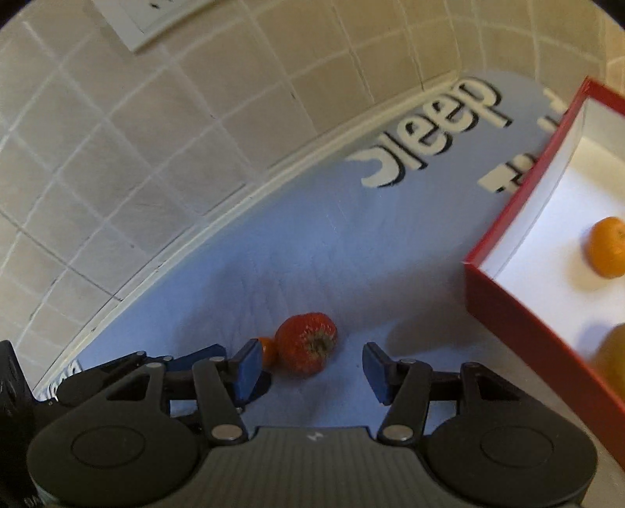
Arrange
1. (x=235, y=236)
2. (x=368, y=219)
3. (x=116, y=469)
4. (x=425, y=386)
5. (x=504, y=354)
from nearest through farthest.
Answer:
1. (x=116, y=469)
2. (x=425, y=386)
3. (x=504, y=354)
4. (x=368, y=219)
5. (x=235, y=236)

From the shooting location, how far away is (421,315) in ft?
0.55

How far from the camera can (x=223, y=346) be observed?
21.4 centimetres

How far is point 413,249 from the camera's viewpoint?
0.609 ft

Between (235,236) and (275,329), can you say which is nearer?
(275,329)

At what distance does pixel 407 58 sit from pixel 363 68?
4.8 centimetres

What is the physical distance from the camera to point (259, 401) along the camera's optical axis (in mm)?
185

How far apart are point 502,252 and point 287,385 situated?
163 millimetres

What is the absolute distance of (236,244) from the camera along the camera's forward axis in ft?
0.83

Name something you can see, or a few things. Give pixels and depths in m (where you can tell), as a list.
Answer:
- red box (508, 297)
- small orange fruit (268, 349)
- red strawberry (309, 342)
- blue mat (332, 242): 0.212 m

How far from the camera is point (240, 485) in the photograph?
0.131 feet

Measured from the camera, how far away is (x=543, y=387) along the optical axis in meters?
0.12

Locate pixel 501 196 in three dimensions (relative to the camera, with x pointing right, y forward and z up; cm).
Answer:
(13.0, 17.2, 5.3)

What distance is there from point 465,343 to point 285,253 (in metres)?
0.15

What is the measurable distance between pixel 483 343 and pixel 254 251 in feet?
0.61

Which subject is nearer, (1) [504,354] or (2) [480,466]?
(2) [480,466]

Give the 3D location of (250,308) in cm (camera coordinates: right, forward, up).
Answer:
(-5.1, 21.9, -2.8)

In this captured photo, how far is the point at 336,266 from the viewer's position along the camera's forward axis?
0.20 m
